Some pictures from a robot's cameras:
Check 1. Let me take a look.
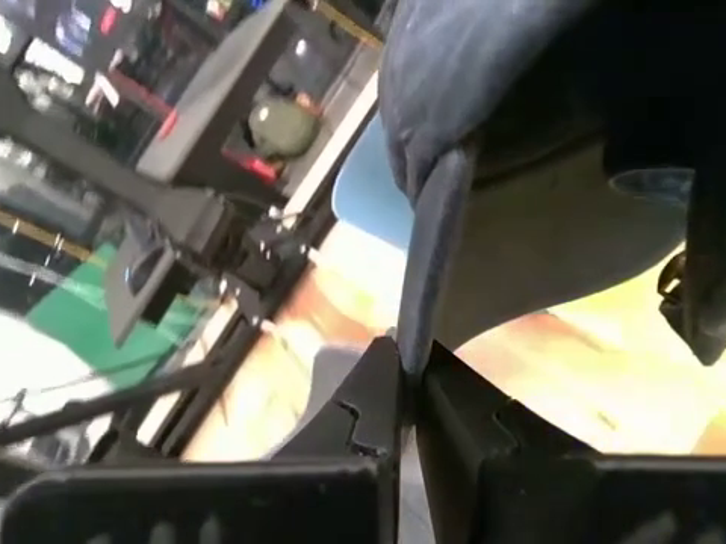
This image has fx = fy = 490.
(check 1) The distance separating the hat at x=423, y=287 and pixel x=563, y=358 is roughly 258 mm.
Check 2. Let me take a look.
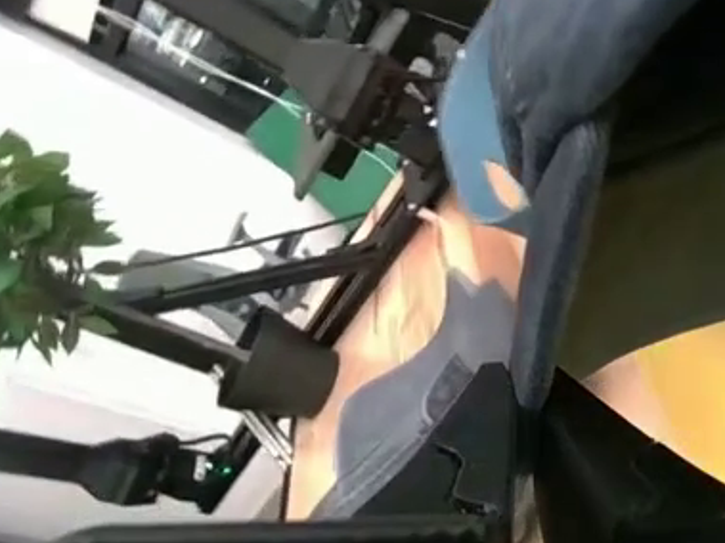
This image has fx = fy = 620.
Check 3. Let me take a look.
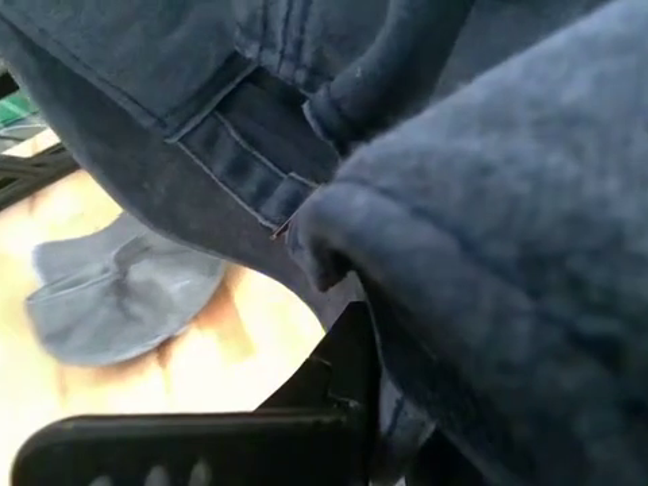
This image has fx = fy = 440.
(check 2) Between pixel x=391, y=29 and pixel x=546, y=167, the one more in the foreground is pixel x=546, y=167.
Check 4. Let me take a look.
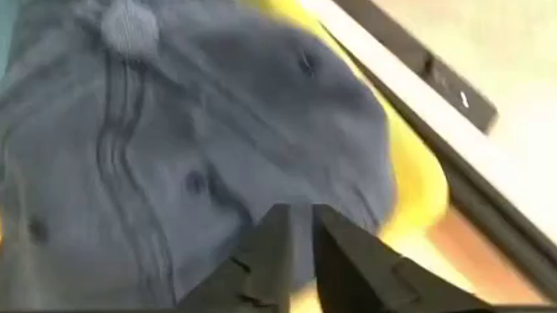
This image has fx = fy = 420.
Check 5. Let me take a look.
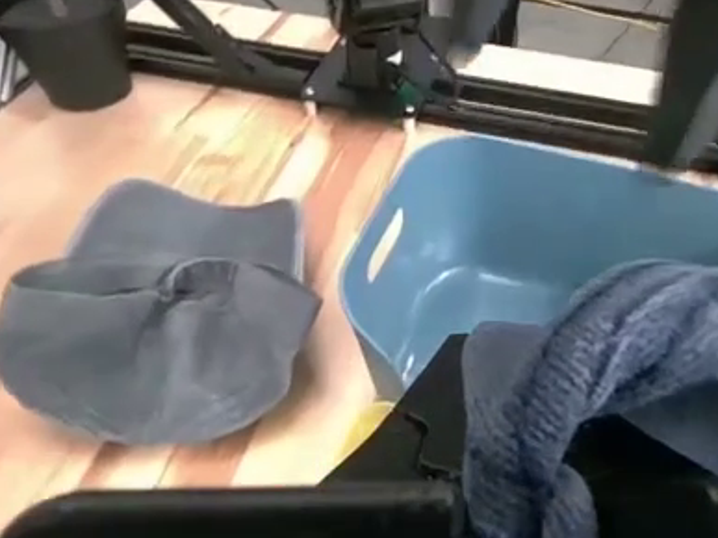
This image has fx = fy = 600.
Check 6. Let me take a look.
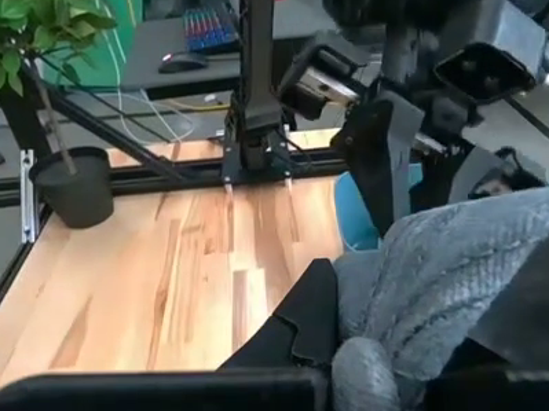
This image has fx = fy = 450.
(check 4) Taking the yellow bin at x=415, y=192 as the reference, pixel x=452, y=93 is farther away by 70 mm.
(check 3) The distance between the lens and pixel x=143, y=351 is 401 mm.
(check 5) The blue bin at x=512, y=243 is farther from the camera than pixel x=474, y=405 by 378 mm.
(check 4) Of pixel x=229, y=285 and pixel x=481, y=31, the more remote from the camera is pixel x=481, y=31.
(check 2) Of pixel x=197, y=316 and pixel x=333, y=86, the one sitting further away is pixel x=197, y=316.
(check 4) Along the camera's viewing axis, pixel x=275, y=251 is 76 mm out.
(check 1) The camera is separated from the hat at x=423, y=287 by 83 mm.
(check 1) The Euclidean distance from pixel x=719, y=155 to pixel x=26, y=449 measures 693 mm.
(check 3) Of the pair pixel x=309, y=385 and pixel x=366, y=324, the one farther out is pixel x=366, y=324.
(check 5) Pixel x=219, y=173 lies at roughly 584 mm from the camera.
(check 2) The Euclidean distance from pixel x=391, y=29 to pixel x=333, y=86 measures 489 mm.
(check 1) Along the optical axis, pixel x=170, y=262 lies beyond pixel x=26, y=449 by 454 mm.
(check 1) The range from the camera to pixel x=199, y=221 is 566 mm.
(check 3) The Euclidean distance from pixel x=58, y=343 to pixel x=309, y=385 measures 402 mm.
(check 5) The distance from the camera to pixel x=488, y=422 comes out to 71 mm.
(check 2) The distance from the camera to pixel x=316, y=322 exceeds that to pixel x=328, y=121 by 234 mm.
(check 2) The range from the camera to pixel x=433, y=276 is 591 mm.
